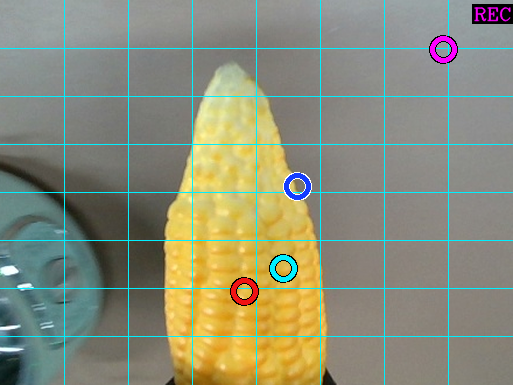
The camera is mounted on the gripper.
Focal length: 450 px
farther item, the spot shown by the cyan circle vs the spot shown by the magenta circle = spot shown by the magenta circle
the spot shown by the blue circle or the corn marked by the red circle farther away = spot shown by the blue circle
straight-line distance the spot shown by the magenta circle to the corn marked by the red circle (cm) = 31.8
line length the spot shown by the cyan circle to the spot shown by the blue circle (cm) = 31.2
